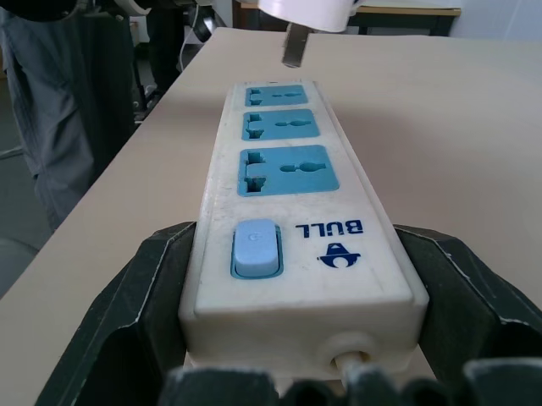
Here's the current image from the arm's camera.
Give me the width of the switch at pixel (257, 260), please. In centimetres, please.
1.0
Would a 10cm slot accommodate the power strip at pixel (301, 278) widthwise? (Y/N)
Y
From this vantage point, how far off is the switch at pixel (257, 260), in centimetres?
7.6
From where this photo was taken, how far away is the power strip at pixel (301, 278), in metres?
0.076
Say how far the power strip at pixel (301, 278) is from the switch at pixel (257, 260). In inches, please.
0.4
